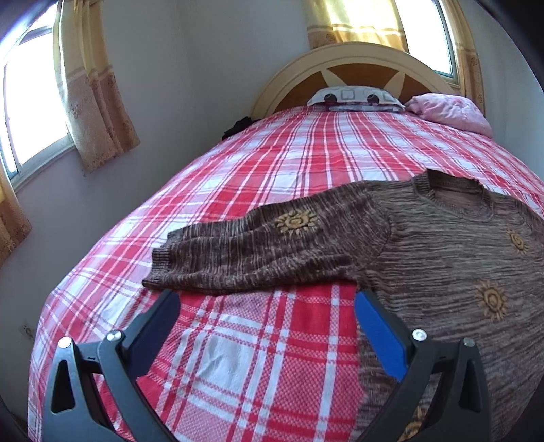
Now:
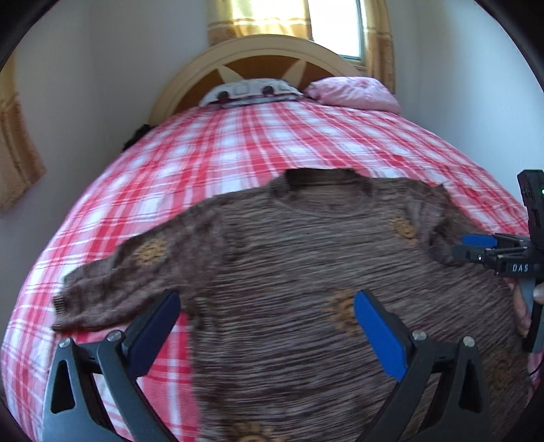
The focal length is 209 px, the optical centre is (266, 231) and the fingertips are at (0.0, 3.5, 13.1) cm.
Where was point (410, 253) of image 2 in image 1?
[521, 261]
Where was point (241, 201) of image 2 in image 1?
[388, 190]
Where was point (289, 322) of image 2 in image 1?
[450, 303]
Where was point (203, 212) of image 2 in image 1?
[353, 193]
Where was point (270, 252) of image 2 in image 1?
[425, 239]
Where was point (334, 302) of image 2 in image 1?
[481, 290]
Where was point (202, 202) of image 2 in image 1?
[350, 184]
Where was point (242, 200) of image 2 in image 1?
[389, 189]
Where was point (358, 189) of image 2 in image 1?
[480, 200]
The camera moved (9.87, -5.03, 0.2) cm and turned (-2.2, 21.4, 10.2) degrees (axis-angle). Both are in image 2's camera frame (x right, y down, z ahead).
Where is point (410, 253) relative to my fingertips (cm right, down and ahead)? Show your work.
Same point in image 1: (521, 261)
Lens distortion: too large to triangulate
Depth ≈ 21.8 cm
Right of the camera ≈ 18.3 cm
Down from the camera ≈ 2.8 cm
From the fingertips = (right, down, depth) − fingertips = (18.3, 2.8, 21.8) − (0.0, 3.5, 13.1) = (18.3, -0.7, 8.7) cm
If I closed now, would that point be between the fingertips? no
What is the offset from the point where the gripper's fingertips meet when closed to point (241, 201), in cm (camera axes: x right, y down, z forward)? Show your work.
Same point in image 1: (388, 190)
Lens distortion: too large to triangulate
Depth ≈ 31.3 cm
Right of the camera = (x − centre x) × depth ÷ focal length = (241 − 266) × 31.3 ÷ 209 = -3.7 cm
Down from the camera = (y − centre y) × depth ÷ focal length = (201 − 231) × 31.3 ÷ 209 = -4.5 cm
From the fingertips = (right, down, depth) − fingertips = (-3.7, -4.5, 31.3) − (0.0, 3.5, 13.1) = (-3.7, -8.0, 18.2) cm
If I closed now, would that point be between the fingertips? no
